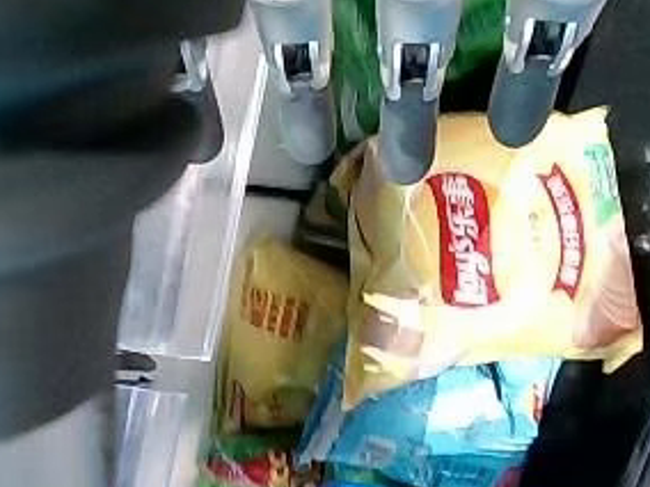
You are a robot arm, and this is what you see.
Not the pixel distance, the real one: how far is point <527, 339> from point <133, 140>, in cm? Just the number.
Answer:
51.0
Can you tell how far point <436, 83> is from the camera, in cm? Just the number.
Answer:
18.6
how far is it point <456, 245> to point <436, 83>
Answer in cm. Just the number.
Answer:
33.6
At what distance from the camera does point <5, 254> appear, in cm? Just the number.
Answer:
5.7
